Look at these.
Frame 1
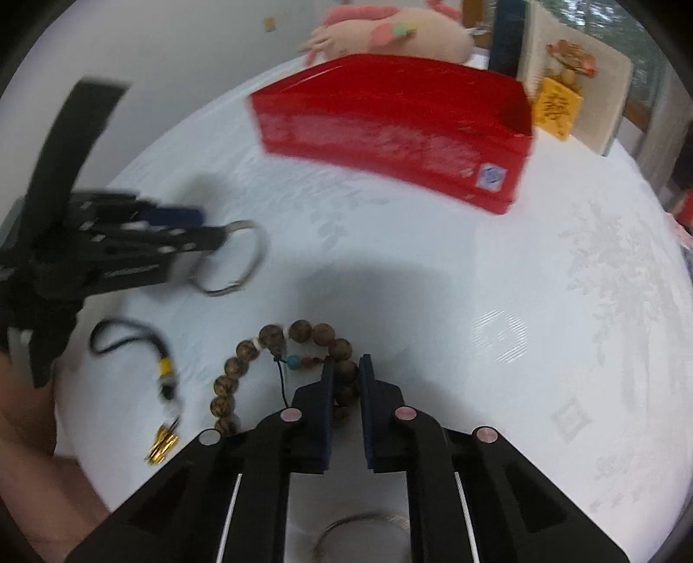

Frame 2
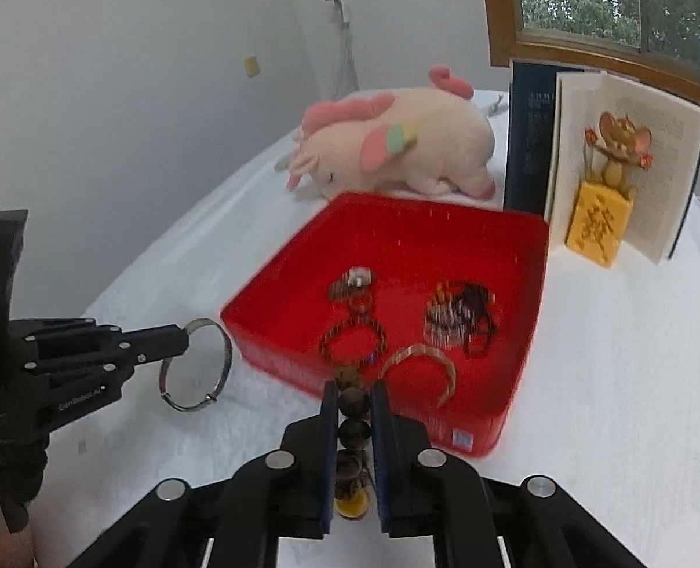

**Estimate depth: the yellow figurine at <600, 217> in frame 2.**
0.322 meters

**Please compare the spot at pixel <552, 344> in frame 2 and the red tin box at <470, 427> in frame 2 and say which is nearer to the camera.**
The red tin box at <470, 427> in frame 2

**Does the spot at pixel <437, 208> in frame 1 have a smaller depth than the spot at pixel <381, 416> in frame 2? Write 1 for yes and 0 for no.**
0

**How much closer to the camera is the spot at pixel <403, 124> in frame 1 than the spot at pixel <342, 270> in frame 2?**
0.272 meters

